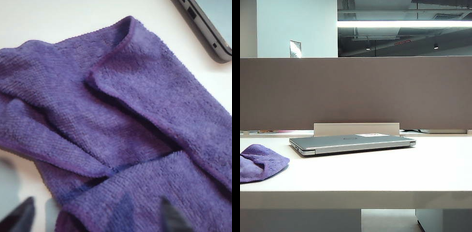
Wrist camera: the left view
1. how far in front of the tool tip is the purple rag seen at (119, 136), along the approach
About 7.7 cm
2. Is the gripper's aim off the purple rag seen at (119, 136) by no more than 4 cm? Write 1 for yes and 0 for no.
1
